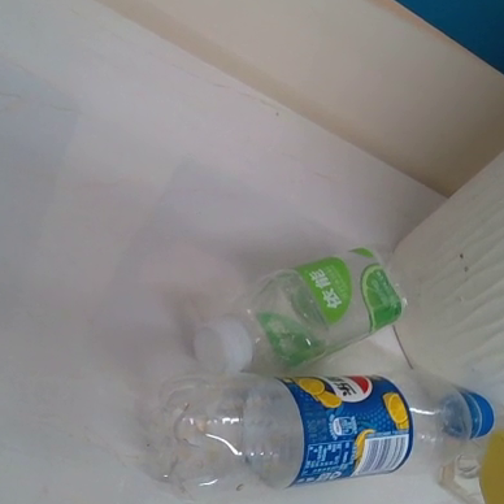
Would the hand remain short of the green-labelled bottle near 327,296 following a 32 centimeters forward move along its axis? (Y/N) N.
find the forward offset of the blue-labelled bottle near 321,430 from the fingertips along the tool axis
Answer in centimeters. Approximately 12.4 centimeters.
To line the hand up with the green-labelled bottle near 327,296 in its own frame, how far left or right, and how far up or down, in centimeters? Right by 6.3 centimeters; down by 7.7 centimeters.
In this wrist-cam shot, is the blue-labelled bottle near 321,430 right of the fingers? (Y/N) Y.
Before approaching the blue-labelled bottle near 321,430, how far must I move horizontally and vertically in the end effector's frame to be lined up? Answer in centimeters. Right by 4.9 centimeters; down by 11.1 centimeters.
